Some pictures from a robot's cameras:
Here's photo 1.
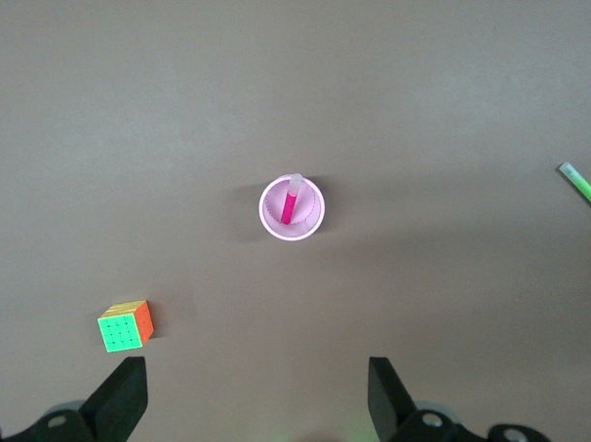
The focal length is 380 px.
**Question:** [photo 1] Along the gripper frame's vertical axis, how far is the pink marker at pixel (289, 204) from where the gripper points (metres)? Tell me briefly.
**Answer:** Move 0.077m up.

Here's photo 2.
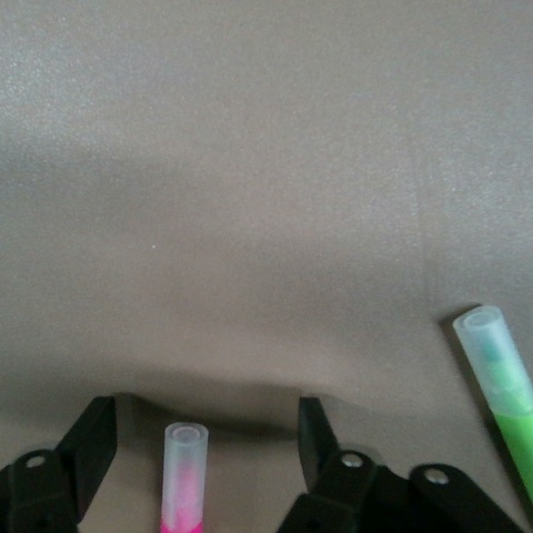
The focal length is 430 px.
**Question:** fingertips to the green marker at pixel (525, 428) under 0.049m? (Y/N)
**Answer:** N.

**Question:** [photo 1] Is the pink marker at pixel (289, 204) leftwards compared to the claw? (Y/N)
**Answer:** N.

